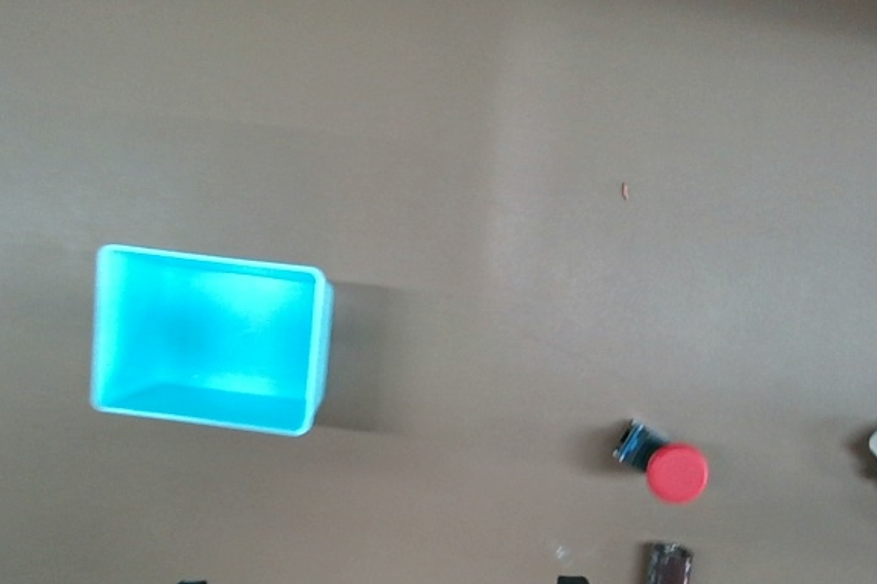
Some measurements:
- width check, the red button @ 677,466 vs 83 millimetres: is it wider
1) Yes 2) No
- 2) No
